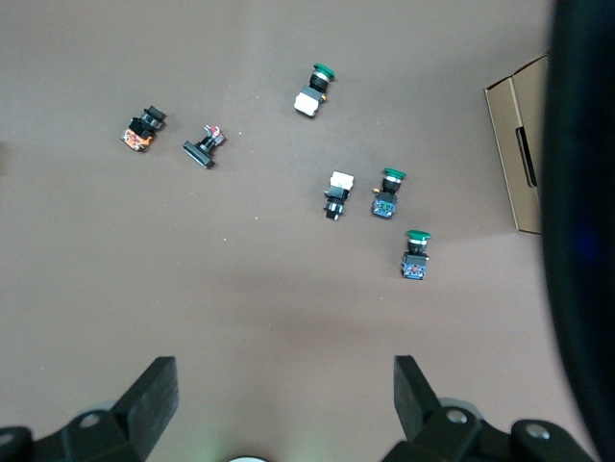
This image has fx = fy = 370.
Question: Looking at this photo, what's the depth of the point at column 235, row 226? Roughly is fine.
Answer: 648 millimeters

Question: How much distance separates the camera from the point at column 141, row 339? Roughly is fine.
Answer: 678 millimeters

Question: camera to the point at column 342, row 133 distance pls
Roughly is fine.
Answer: 622 millimeters

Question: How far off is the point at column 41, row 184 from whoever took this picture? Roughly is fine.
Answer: 655 millimeters

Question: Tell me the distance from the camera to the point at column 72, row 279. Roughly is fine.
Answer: 672 millimeters

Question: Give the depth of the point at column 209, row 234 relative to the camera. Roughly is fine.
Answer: 651 millimeters

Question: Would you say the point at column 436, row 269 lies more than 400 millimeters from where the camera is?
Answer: yep

